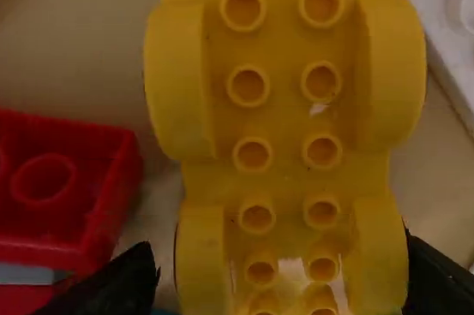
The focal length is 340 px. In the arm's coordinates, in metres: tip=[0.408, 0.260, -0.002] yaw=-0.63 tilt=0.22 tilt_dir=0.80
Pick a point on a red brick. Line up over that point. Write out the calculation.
Red brick: at (54, 185)
Spot straight below the gripper: (277, 257)
Gap right in the image ~ -0.055 m
Gap up in the image ~ 0.025 m
Image right, in the arm's axes = (cos(yaw), sin(yaw)) = (cos(-0.63), sin(-0.63)) = (0.808, -0.589)
Image up, in the arm's axes = (-sin(yaw), cos(yaw)) = (0.589, 0.808)
Move = gap right * image right + gap up * image up = -0.055 * (0.808, -0.589) + 0.025 * (0.589, 0.808) = (-0.030, 0.053) m
Goal = tip + move = (0.408, 0.260) + (-0.030, 0.053) = (0.378, 0.313) m
Distance to move = sqrt((-0.030)**2 + 0.053**2) = 0.061 m
Lined up already (within 0.02 m)? 0.061 >= 0.02, so no
